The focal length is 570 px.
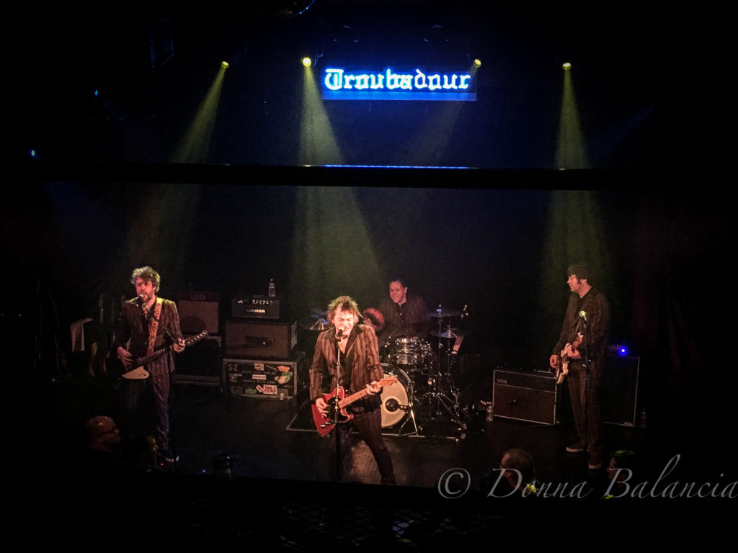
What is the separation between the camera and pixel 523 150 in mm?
8305

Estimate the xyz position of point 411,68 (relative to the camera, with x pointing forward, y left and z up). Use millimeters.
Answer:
(7656, -563, 2776)

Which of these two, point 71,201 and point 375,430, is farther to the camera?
point 71,201

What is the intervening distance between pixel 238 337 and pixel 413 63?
14.5 feet

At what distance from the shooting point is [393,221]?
8.94m

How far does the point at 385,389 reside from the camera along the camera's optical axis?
258 inches

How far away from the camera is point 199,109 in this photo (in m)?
8.64

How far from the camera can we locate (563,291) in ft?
28.1

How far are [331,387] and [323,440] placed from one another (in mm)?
1818

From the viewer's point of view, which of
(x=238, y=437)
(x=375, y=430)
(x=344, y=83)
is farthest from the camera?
(x=344, y=83)

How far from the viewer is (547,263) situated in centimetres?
856

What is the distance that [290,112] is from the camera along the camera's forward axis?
8.64m

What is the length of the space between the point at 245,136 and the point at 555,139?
459cm

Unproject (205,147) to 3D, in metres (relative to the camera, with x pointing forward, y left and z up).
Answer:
(8.83, 2.52, 1.99)

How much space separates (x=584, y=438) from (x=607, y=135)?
4.40m

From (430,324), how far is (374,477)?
3104 millimetres

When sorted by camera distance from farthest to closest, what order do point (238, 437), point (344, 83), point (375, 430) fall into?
point (344, 83), point (238, 437), point (375, 430)

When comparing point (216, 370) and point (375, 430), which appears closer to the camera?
point (375, 430)

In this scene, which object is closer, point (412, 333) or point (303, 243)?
point (412, 333)

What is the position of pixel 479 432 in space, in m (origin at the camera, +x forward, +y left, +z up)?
(6.82, -1.32, -1.86)

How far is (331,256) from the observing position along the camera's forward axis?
9219 millimetres

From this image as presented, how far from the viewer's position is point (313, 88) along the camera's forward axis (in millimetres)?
8461

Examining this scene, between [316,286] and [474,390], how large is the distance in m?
3.05
